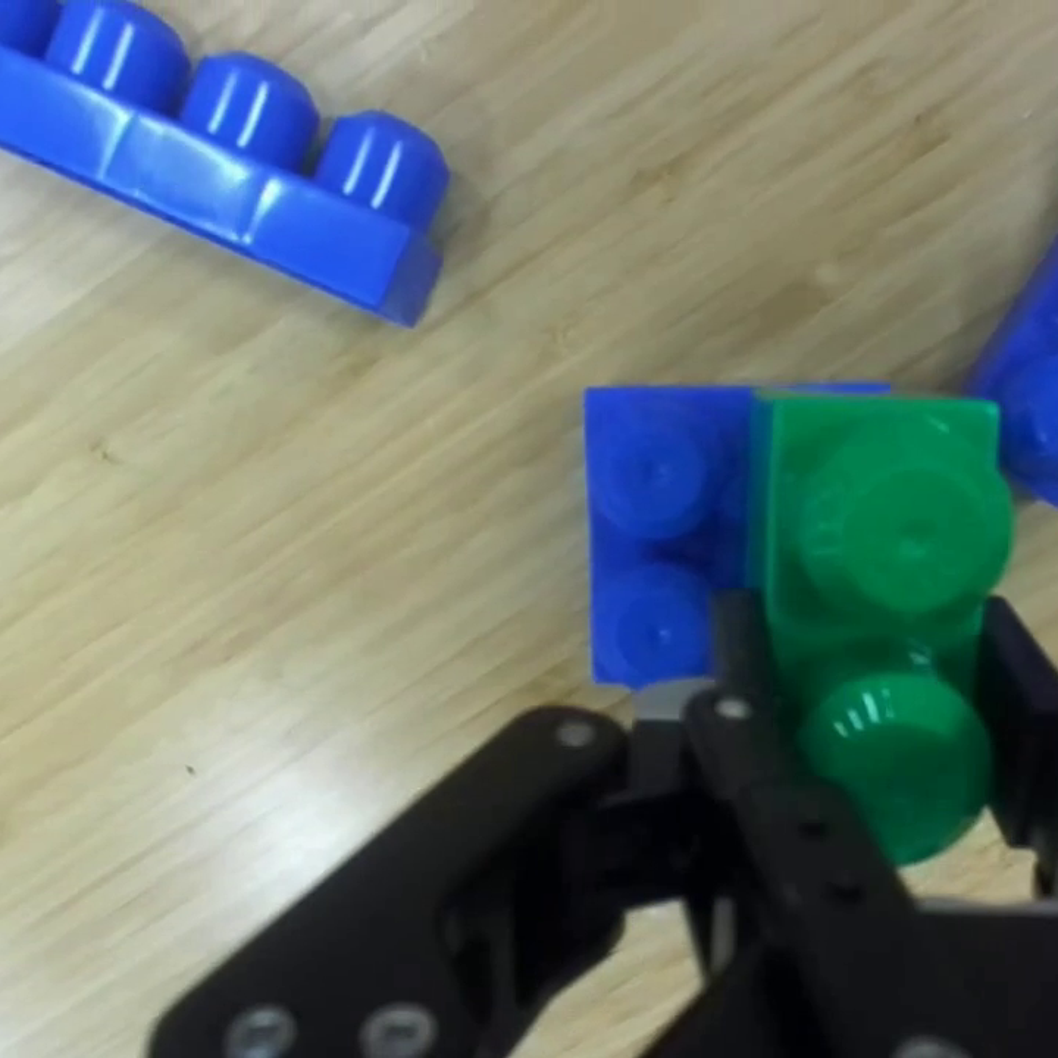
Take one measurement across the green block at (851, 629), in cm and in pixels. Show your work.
Physical size ≈ 3.0 cm
Edge pixels: (767, 628), (980, 633)
Size in pixels = √((980 − 767)² + (633 − 628)²) = 213 px
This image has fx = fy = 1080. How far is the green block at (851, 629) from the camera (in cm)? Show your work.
Distance = focal length × physical size / size in pixels = 1080 × 3.0 / 213 = 15.2 cm
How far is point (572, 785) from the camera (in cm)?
11.0
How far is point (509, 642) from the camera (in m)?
0.268
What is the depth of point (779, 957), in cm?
8.5
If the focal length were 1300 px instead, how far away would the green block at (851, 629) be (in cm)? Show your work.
Distance = focal length × physical size / size in pixels = 1300 × 3.0 / 213 = 18.3 cm
